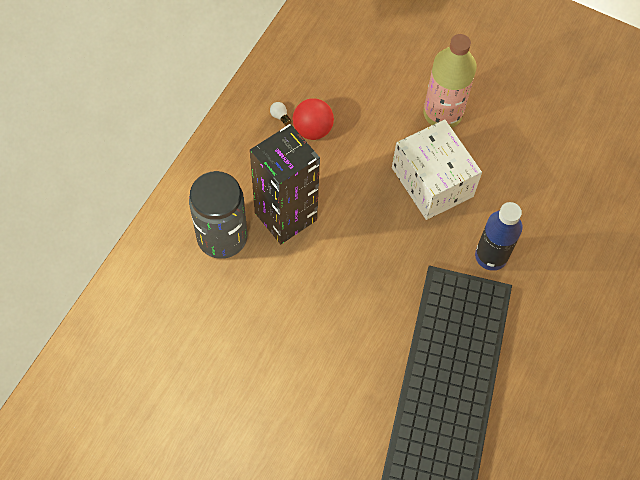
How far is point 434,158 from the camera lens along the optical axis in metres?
1.498

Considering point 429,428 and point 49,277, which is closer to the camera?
point 429,428

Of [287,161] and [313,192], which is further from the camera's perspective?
[313,192]

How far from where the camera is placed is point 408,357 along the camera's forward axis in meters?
1.433

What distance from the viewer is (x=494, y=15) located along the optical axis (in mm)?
1720

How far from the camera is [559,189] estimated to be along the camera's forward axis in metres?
1.573

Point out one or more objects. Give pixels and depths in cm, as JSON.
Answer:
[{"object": "box", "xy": [285, 183], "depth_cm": 135.3}]

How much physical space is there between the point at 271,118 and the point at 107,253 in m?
0.719

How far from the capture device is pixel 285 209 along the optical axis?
4.671ft

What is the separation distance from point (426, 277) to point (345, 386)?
8.27 inches

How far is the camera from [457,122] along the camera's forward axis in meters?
1.613

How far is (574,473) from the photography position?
137.9 cm

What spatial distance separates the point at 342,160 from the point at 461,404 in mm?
443

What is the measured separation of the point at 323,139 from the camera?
63.11 inches

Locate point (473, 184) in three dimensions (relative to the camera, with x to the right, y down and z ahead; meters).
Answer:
(0.238, -0.086, 1.516)

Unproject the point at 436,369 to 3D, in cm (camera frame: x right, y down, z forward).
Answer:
(17.0, 18.9, 142.2)

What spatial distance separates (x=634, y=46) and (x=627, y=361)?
1.902 ft

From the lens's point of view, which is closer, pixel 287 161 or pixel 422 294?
pixel 287 161
